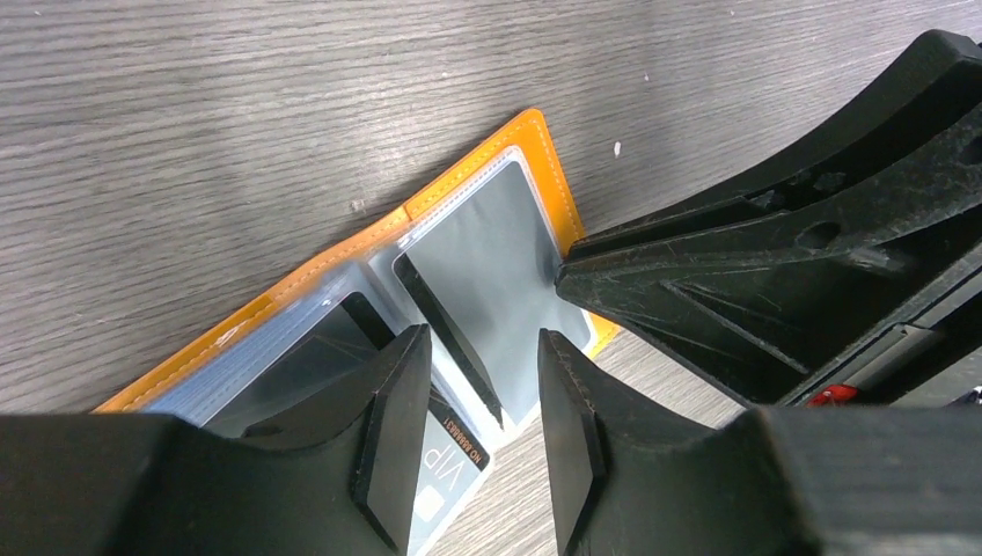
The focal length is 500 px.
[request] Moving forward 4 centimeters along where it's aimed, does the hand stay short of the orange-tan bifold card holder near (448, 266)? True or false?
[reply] False.
